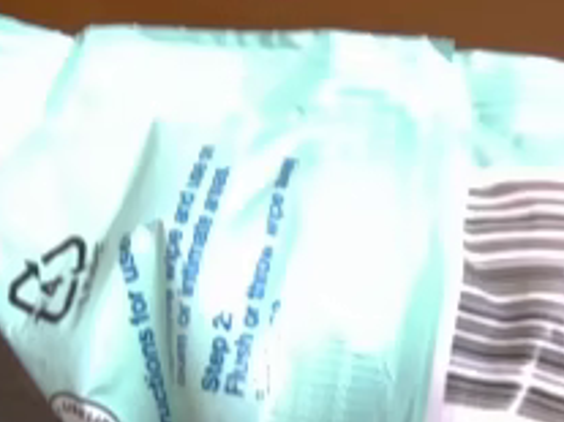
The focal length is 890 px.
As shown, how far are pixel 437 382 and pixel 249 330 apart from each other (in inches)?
0.61

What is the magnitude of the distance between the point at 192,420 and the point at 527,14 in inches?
19.04

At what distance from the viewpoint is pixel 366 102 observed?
0.081 metres

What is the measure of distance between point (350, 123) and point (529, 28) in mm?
470

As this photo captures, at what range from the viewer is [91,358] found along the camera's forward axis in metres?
0.075

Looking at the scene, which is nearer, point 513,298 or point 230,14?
point 513,298

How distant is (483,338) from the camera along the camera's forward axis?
0.069m

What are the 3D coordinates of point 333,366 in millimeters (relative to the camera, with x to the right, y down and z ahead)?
(4, 13, 70)

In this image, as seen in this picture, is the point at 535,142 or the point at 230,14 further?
the point at 230,14

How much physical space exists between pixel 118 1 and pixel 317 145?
0.587 meters

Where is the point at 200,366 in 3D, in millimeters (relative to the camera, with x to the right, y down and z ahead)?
(-7, 13, 71)

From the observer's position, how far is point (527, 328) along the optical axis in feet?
0.227

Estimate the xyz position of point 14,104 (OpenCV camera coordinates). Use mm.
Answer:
(-24, -9, 81)

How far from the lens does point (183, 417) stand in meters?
0.072

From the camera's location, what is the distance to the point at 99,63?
0.083 meters

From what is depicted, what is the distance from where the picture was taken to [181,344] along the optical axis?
0.237ft

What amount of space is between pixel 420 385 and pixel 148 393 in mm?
23

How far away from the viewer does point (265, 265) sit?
0.240 feet

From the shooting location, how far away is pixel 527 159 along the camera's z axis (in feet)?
0.254
